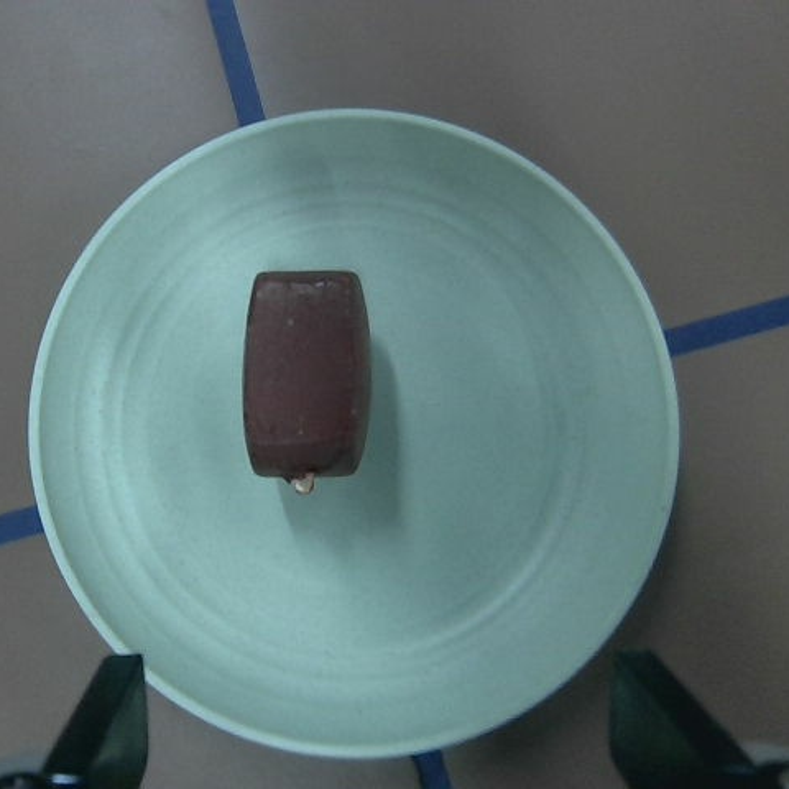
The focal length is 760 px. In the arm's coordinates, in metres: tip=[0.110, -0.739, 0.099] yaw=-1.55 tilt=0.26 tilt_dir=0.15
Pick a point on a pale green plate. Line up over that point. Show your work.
Pale green plate: pixel (392, 612)
Where the gripper would land: (362, 617)
Gap right in the image ≈ 0.009 m
Gap up in the image ≈ 0.002 m
Image right, in the arm's axes = (cos(yaw), sin(yaw)) = (cos(-1.55), sin(-1.55)) = (0.021, -1.000)
Image up, in the arm's axes = (-sin(yaw), cos(yaw)) = (1.000, 0.021)
Move = gap right · image right + gap up · image up = 0.009 · (0.021, -1.000) + 0.002 · (1.000, 0.021) = (0.002, -0.009) m
New position = tip + move = (0.110, -0.739) + (0.002, -0.009) = (0.112, -0.748) m
Length of the move = √(0.002² + (-0.009)²) = 0.009 m
Lined up before moving (within 0.02 m)? 0.009 < 0.02, so yes
